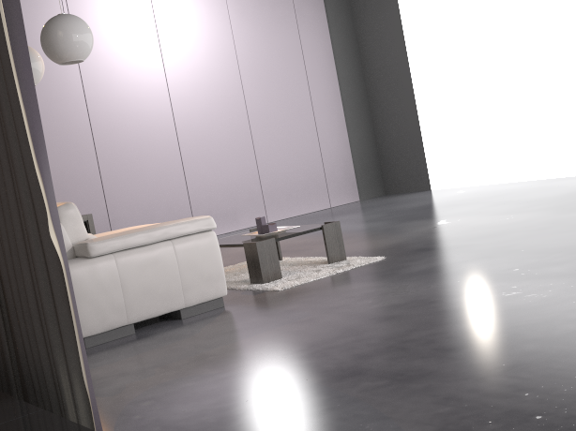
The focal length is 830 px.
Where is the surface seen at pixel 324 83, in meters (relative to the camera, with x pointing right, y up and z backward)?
(0.47, 1.70, -10.66)

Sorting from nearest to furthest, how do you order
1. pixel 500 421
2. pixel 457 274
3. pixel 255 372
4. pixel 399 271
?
1. pixel 500 421
2. pixel 255 372
3. pixel 457 274
4. pixel 399 271

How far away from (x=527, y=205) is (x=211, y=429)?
4.95 metres

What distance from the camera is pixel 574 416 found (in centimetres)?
216

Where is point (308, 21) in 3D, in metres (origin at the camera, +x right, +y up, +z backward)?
(0.26, 2.49, -10.56)

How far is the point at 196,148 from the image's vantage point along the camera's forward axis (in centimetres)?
952

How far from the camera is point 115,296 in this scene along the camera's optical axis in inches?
171

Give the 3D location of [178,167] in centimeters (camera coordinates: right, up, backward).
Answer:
(-123, 55, -938)

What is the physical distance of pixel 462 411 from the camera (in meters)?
2.34

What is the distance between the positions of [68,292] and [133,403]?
1.03 meters

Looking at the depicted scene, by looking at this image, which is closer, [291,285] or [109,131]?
[291,285]

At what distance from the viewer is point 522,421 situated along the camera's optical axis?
2.19m

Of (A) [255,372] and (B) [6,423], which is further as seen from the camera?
(A) [255,372]

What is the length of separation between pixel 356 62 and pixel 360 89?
14.4 inches

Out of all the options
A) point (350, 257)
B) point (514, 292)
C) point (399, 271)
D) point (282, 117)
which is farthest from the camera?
point (282, 117)

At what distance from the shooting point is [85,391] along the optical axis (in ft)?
7.29

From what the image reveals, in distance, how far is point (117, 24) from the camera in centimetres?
902

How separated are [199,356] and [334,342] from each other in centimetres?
62

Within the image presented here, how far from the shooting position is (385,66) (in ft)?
35.2

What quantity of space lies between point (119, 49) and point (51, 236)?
285 inches

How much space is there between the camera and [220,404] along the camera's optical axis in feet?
9.36

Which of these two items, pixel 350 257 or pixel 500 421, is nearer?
pixel 500 421

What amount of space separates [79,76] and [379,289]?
17.7ft
